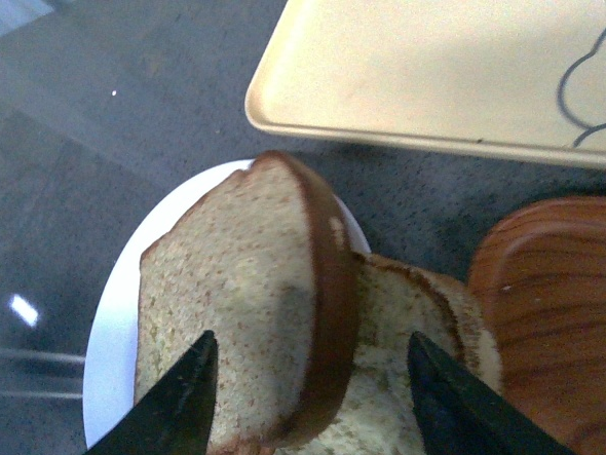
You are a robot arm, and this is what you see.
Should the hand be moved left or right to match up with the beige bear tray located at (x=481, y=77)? For the beige bear tray located at (x=481, y=77), it's right.
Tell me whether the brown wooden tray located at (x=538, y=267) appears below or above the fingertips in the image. The brown wooden tray located at (x=538, y=267) appears above the fingertips in the image.
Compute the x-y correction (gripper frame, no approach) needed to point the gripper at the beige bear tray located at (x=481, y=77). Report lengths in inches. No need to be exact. The in-plane displacement from the gripper axis to the beige bear tray located at (x=481, y=77) amounts to 3 in to the right and 2 in up.
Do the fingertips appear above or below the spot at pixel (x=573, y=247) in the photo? The fingertips appear below the spot at pixel (x=573, y=247) in the photo.
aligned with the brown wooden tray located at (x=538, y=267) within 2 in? nope
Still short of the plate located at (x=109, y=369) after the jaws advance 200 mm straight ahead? nope
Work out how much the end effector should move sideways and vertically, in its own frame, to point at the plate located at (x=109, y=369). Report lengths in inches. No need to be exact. Aligning the claw with the plate located at (x=109, y=369) in the gripper frame takes 5 in to the left and 5 in down.
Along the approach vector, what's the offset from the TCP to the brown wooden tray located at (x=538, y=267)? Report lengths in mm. The brown wooden tray located at (x=538, y=267) is 52 mm ahead.
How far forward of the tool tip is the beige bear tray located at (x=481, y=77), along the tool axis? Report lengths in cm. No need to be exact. Something like 13 cm.
